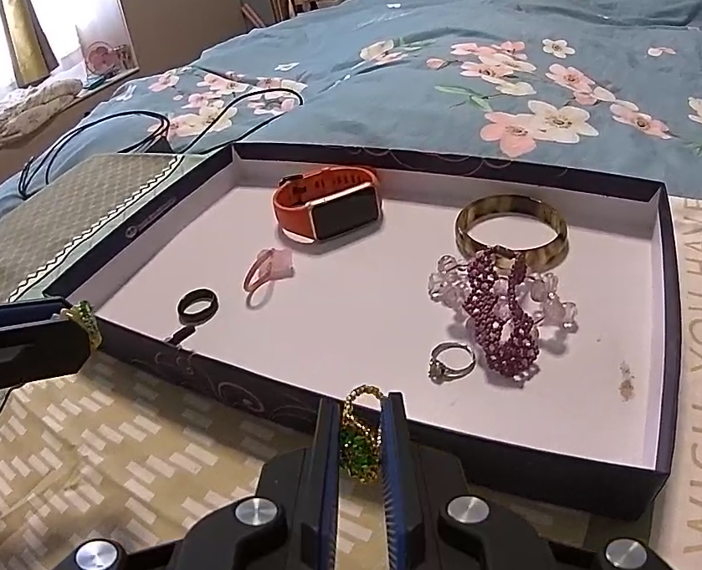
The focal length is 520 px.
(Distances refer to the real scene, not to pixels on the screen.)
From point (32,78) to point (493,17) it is 2222 millimeters.
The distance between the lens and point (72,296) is 263 millimeters.
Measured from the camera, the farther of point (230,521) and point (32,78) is point (32,78).
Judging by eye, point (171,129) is 814 millimeters from the camera.
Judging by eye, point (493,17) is 908 millimeters from the camera.
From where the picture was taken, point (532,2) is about 1115 millimeters away.
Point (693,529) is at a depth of 132 millimeters.
